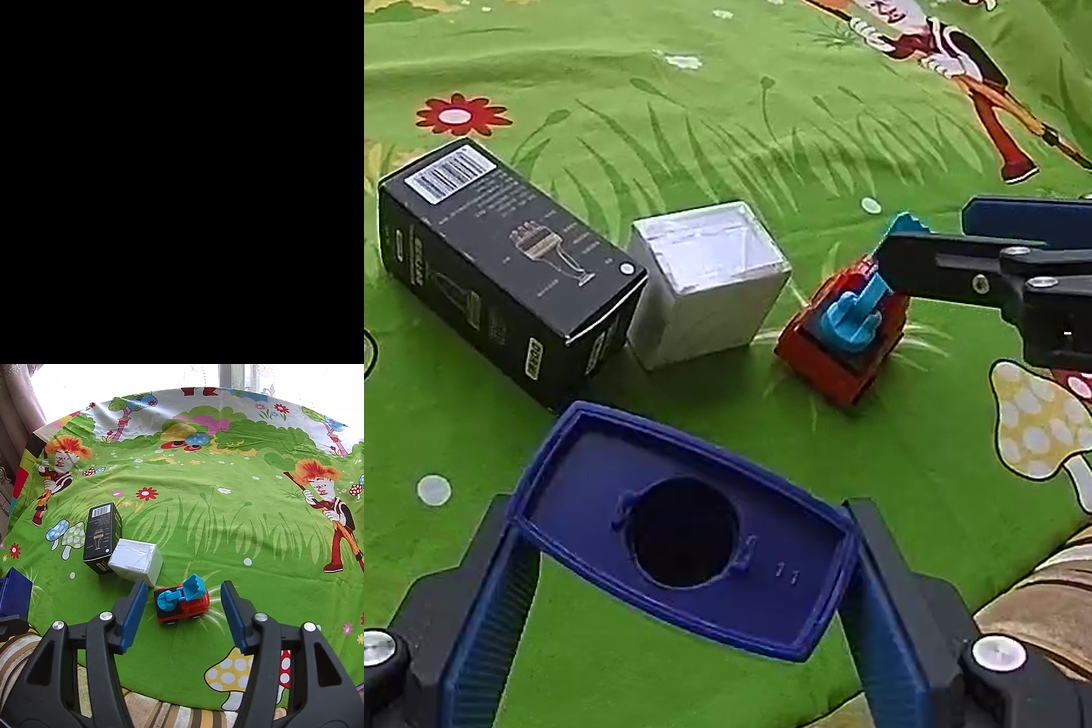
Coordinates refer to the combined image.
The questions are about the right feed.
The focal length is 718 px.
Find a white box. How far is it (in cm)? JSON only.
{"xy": [707, 283], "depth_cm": 21.6}
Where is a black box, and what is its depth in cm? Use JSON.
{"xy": [508, 270], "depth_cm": 20.2}
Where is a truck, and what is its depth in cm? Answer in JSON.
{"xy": [845, 329], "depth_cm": 24.1}
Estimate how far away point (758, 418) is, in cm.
24.0
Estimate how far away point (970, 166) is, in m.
0.37
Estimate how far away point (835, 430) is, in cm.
24.5
